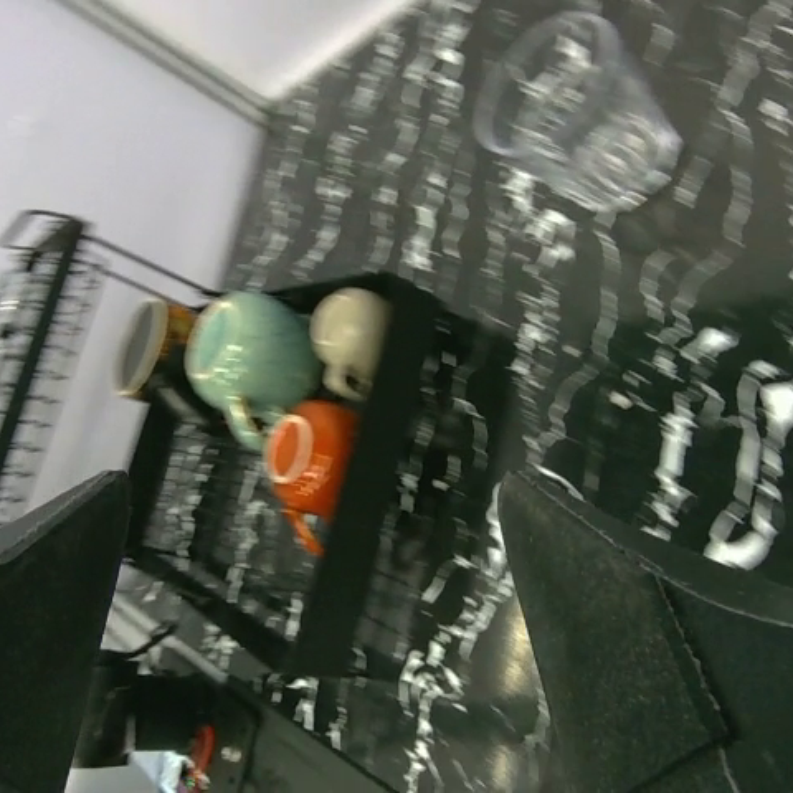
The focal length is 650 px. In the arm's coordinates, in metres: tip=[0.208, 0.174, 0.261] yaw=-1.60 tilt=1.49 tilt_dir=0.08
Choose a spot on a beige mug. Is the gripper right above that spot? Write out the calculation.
Beige mug: pixel (352, 318)
Going straight down, the gripper lands at: (765, 634)
Error right in the image ≈ -0.159 m
Error up in the image ≈ 0.236 m
Image right, in the arm's axes = (cos(yaw), sin(yaw)) = (cos(-1.60), sin(-1.60)) = (-0.029, -1.000)
Image up, in the arm's axes = (-sin(yaw), cos(yaw)) = (1.000, -0.029)
Move = error right · image right + error up · image up = -0.159 · (-0.029, -1.000) + 0.236 · (1.000, -0.029) = (0.241, 0.152) m
New position = tip + move = (0.208, 0.174) + (0.241, 0.152) = (0.449, 0.326) m
Distance to move = √(0.241² + 0.152²) = 0.285 m
Lined up (within 0.02 m)? 0.285 ≥ 0.02, so no
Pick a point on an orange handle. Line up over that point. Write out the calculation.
Orange handle: pixel (304, 536)
Going straight down, the gripper lands at: (765, 634)
Error right in the image ≈ -0.243 m
Error up in the image ≈ 0.103 m
Image right, in the arm's axes = (cos(yaw), sin(yaw)) = (cos(-1.60), sin(-1.60)) = (-0.029, -1.000)
Image up, in the arm's axes = (-sin(yaw), cos(yaw)) = (1.000, -0.029)
Move = error right · image right + error up · image up = -0.243 · (-0.029, -1.000) + 0.103 · (1.000, -0.029) = (0.110, 0.240) m
New position = tip + move = (0.208, 0.174) + (0.110, 0.240) = (0.318, 0.414) m
Distance to move = √(0.110² + 0.240²) = 0.264 m
Lined up already (within 0.02 m)? 0.264 ≥ 0.02, so no
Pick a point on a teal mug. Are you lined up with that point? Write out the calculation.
Teal mug: pixel (253, 364)
Going straight down, the gripper lands at: (765, 634)
Error right in the image ≈ -0.263 m
Error up in the image ≈ 0.247 m
Image right, in the arm's axes = (cos(yaw), sin(yaw)) = (cos(-1.60), sin(-1.60)) = (-0.029, -1.000)
Image up, in the arm's axes = (-sin(yaw), cos(yaw)) = (1.000, -0.029)
Move = error right · image right + error up · image up = -0.263 · (-0.029, -1.000) + 0.247 · (1.000, -0.029) = (0.255, 0.256) m
New position = tip + move = (0.208, 0.174) + (0.255, 0.256) = (0.463, 0.430) m
Distance to move = √(0.255² + 0.256²) = 0.361 m
Lined up (within 0.02 m)? 0.361 ≥ 0.02, so no
